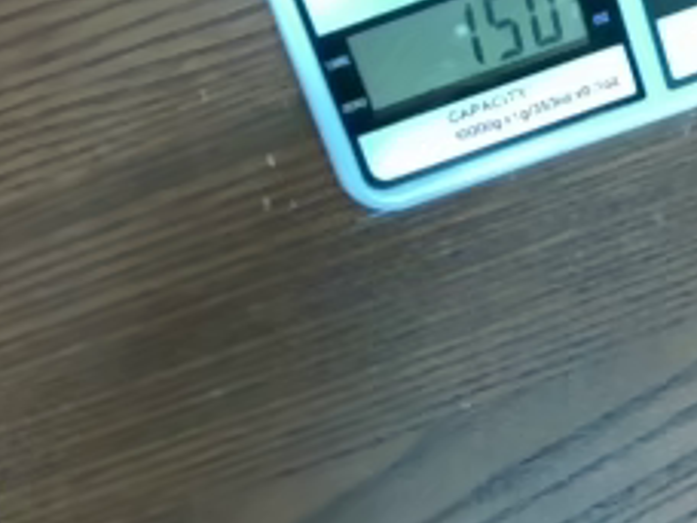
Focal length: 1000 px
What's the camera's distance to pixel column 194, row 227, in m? 0.257 metres.
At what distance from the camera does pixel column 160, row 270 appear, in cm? 26.1 centimetres.
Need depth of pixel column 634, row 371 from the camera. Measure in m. 0.257 metres.
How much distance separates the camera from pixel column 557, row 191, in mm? 246 millimetres.
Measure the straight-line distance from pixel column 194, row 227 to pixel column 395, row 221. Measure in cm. 5.1 centimetres.
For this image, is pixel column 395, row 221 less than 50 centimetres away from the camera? Yes.
